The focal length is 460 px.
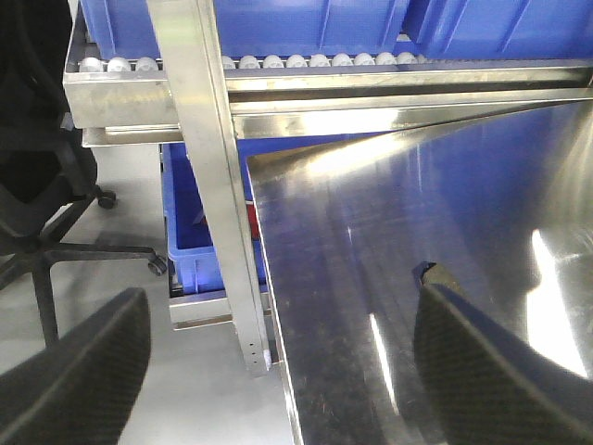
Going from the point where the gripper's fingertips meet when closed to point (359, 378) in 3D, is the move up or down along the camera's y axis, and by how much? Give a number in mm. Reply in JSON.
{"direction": "down", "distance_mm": 132}

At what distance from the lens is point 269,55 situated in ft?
2.261

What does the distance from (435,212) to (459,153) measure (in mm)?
115

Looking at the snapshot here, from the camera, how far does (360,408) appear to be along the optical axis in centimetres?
40.3

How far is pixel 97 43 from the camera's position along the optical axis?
0.625 m

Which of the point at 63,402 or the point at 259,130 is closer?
the point at 63,402

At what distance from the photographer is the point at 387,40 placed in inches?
27.89

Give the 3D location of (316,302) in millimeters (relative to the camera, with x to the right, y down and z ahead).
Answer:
(30, 105, 474)

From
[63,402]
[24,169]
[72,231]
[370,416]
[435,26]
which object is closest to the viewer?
[63,402]

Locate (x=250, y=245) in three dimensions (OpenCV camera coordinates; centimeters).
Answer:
(-5.8, 7.1, 73.3)

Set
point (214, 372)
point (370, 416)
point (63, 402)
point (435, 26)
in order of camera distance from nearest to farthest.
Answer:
point (63, 402)
point (370, 416)
point (435, 26)
point (214, 372)

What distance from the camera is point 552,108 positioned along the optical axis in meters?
0.666

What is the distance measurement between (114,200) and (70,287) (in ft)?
1.239

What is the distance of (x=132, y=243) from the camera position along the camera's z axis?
158.0 centimetres

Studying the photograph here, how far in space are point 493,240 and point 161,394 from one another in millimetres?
1012

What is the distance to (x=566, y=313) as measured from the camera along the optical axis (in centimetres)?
45.3

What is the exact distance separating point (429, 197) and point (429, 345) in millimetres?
477

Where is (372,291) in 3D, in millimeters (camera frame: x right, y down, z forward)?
(90, 95, 480)

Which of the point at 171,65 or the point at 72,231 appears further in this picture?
the point at 72,231

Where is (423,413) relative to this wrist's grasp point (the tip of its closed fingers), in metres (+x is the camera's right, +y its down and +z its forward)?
(0.118, 0.154, 0.278)

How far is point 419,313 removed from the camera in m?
0.117

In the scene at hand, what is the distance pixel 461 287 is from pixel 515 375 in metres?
0.430

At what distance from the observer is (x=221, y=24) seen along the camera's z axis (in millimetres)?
629

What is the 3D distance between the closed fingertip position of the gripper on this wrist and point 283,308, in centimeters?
36.0

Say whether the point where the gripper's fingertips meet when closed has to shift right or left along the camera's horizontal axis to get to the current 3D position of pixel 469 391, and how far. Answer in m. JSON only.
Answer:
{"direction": "right", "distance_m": 0.036}

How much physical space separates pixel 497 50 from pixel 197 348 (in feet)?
3.406
